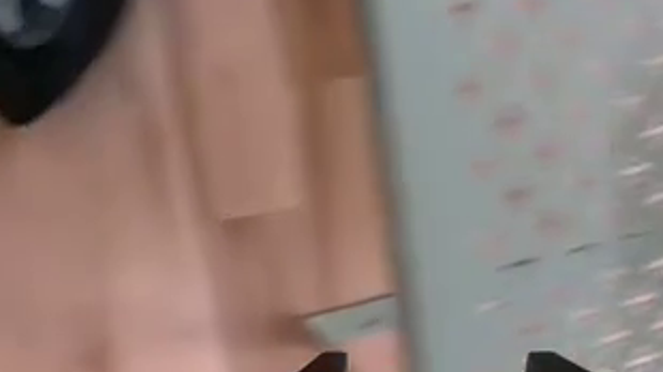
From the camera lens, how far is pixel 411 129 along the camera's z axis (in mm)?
145

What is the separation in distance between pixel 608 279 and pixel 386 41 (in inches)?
3.08

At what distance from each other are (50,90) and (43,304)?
83 mm

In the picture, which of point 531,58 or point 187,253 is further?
point 187,253

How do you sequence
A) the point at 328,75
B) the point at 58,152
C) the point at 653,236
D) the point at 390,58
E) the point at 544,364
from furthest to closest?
the point at 328,75 → the point at 58,152 → the point at 653,236 → the point at 390,58 → the point at 544,364

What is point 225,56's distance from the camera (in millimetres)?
282

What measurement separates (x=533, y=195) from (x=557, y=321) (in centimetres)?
3.2

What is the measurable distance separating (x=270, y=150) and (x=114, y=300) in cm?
8.7

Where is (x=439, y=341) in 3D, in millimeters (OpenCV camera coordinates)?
(25, 35, 153)

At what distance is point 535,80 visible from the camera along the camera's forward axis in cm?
15.0

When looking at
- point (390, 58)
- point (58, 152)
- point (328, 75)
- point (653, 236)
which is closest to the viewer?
point (390, 58)

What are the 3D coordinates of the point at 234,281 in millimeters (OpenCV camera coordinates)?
(-40, 40, 293)

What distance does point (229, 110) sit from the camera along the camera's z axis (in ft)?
0.933

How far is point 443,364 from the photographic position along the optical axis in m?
0.154

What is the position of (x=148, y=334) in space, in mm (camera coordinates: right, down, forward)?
(-75, 62, 287)

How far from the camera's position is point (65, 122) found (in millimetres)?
271

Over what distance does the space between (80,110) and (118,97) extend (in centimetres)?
1.5

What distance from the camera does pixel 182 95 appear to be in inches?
11.00

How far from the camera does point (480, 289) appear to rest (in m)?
0.154

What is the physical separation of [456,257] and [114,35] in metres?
0.176

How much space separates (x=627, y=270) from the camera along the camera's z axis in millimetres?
163

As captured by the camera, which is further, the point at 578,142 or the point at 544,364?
the point at 578,142
